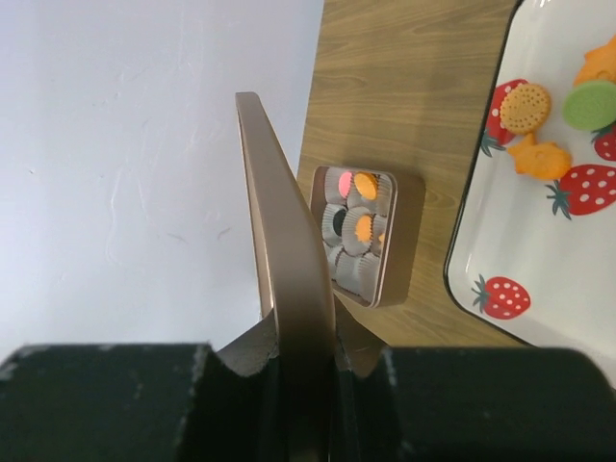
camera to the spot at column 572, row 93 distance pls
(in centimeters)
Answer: Its depth is about 31.4 centimeters.
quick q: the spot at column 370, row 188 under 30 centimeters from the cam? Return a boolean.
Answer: False
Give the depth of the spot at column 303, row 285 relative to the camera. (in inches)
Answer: Roughly 3.5 inches from the viewpoint.
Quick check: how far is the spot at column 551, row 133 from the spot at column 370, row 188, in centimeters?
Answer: They're about 24.1 centimeters apart.
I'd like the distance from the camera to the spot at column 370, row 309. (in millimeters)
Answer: Approximately 592 millimeters.
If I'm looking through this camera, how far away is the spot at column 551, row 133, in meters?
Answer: Approximately 0.356 meters.
